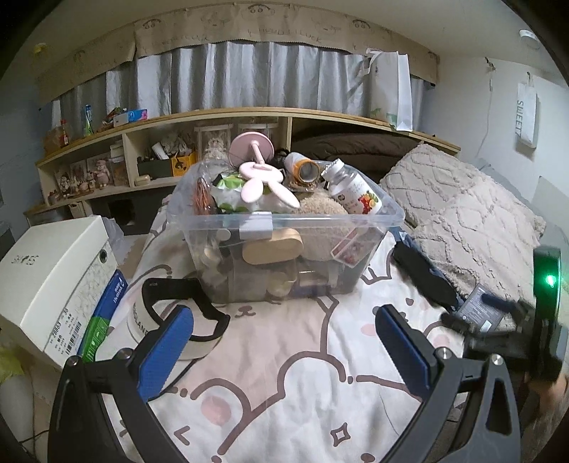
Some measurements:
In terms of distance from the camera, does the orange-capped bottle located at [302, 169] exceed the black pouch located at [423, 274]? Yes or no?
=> No.
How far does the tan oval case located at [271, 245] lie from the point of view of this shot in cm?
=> 31.7
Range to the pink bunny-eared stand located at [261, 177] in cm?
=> 32.4
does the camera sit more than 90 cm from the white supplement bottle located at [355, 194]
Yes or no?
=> No.
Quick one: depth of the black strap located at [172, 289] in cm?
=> 36.8
